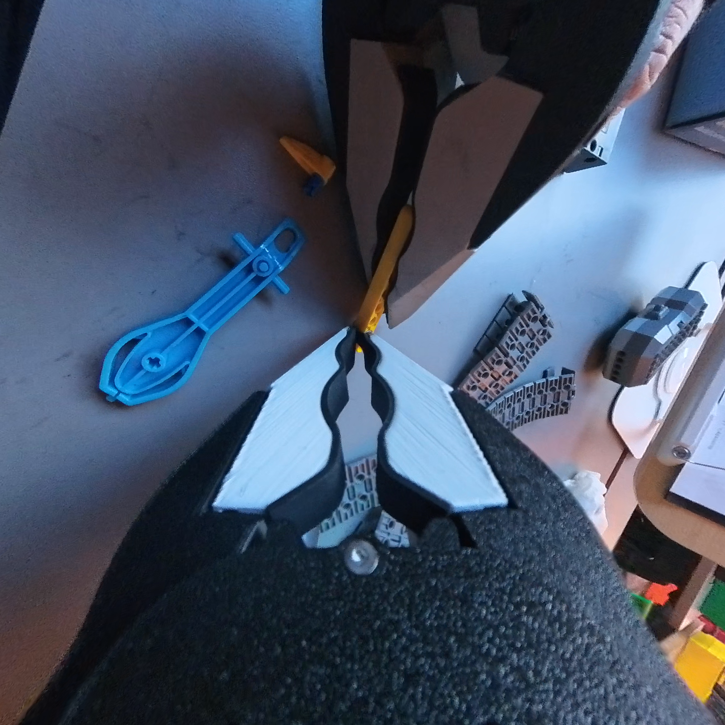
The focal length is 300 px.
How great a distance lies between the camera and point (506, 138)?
0.080 meters

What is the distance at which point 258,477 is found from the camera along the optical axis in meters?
0.069

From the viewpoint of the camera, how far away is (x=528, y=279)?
0.218 meters

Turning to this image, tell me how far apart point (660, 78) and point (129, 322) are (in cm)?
38.1

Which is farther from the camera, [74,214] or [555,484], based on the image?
[74,214]

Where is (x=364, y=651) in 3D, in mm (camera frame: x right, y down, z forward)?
(0, 40, 42)

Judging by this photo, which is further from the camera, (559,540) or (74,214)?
(74,214)

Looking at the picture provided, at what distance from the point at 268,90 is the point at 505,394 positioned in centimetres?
22.6

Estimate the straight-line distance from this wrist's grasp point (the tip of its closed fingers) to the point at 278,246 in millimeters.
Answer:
55

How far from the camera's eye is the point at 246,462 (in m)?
0.072

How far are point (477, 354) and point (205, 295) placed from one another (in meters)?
0.173

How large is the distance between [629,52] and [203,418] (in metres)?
0.170

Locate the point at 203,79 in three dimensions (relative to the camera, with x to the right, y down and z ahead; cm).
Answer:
(-5.5, -9.9, 10.6)

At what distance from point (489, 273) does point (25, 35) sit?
21.3cm

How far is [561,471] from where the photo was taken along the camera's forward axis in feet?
1.090

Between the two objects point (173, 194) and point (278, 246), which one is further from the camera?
point (278, 246)

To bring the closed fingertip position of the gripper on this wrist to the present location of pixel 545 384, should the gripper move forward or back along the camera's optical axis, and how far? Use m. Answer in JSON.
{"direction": "forward", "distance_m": 0.094}

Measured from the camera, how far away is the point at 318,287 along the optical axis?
14.7 centimetres

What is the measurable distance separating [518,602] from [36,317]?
0.154m

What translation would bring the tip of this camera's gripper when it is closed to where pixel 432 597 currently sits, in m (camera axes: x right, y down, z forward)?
(0.011, 0.050, -0.106)

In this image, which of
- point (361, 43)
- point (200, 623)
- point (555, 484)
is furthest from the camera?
point (361, 43)

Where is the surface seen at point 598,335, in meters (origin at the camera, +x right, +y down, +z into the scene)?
(0.224, -0.025, 0.288)

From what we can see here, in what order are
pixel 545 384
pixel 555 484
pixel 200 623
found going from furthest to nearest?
pixel 545 384 > pixel 555 484 > pixel 200 623

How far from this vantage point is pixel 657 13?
56 millimetres

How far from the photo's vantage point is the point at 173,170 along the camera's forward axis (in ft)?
0.358

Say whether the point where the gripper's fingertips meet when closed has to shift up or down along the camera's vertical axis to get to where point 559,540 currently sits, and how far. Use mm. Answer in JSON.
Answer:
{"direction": "down", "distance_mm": 48}

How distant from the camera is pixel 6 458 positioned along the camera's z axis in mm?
108
